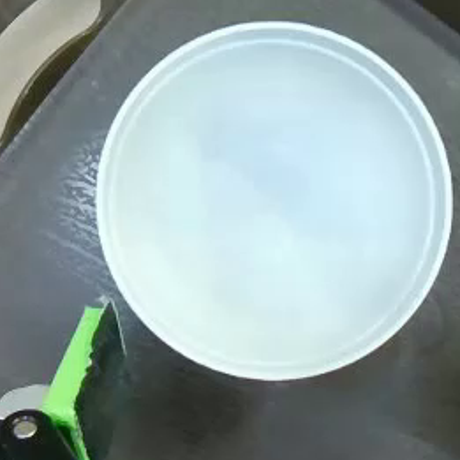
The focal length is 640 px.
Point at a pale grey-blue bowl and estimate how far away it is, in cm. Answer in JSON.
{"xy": [274, 196], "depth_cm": 24.3}
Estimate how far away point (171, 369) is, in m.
0.235
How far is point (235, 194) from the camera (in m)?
0.237
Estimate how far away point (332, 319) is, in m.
0.219
